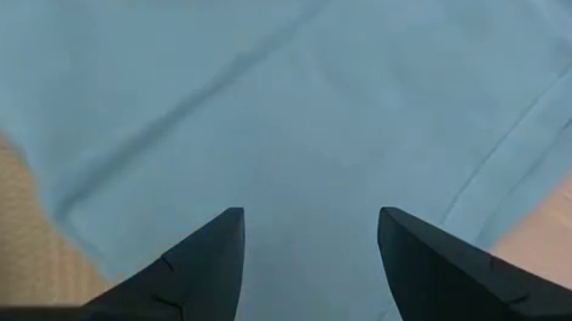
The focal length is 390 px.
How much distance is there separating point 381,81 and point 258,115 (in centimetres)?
5.5

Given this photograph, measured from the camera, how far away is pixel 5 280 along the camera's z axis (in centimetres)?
14.3

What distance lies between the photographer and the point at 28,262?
145 mm

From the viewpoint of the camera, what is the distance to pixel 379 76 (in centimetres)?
16.9

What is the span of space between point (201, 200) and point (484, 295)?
0.367 ft

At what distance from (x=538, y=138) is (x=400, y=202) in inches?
2.67

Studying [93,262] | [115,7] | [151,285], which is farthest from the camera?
[115,7]

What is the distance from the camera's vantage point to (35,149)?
0.152m

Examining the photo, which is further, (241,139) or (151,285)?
(241,139)

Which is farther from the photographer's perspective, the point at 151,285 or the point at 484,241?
the point at 484,241

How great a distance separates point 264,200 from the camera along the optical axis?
156mm

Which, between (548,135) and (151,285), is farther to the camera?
(548,135)

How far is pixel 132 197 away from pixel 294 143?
0.068m

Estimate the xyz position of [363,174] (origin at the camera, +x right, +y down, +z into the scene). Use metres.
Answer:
(0.031, 0.006, 0.161)

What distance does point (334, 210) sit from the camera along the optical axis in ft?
0.516

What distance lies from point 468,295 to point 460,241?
1.8 centimetres

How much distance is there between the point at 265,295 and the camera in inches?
5.87

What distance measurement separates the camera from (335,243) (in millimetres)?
155

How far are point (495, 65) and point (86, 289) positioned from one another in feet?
0.631

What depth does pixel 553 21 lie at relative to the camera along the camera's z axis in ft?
0.591

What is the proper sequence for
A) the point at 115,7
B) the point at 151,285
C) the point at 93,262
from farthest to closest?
the point at 115,7, the point at 93,262, the point at 151,285

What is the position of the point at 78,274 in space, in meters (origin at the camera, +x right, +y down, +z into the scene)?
(-0.078, 0.043, 0.145)

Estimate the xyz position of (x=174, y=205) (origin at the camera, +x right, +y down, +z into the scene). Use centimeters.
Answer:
(-4.4, 1.8, 15.2)
